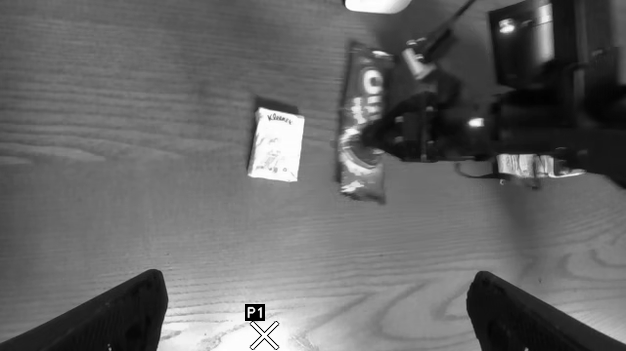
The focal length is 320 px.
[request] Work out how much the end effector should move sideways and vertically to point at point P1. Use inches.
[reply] left 2 inches and down 9 inches
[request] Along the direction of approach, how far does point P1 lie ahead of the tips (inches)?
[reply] 6 inches
